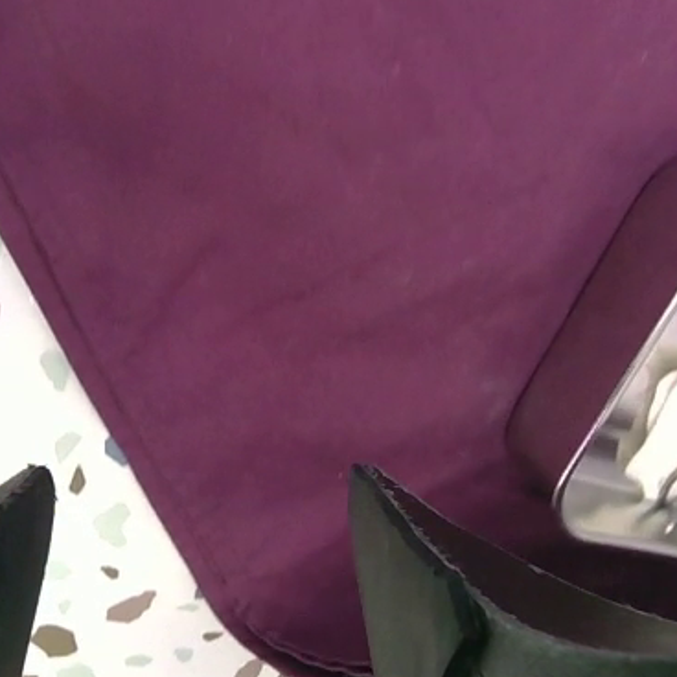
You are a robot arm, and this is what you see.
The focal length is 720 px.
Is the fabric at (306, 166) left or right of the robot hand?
right

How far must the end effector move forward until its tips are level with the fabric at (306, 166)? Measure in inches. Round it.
5 in

